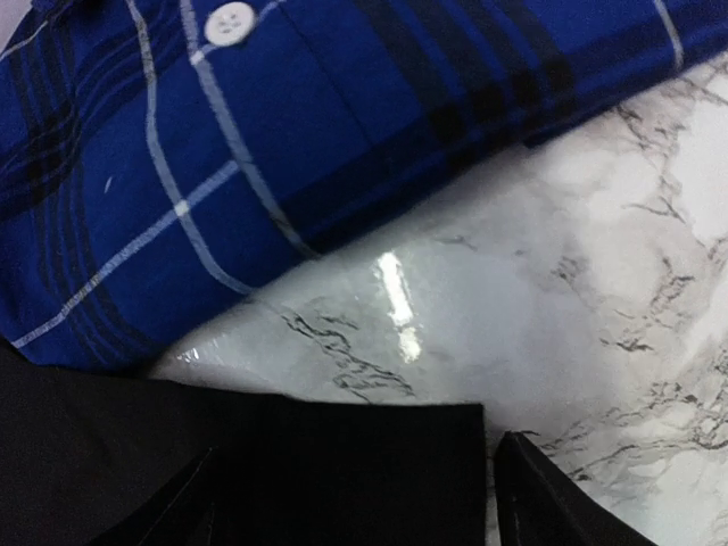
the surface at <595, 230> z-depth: 9cm
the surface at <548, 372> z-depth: 9cm
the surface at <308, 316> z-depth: 11cm
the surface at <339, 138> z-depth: 8cm
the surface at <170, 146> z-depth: 9cm
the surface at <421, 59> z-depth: 7cm
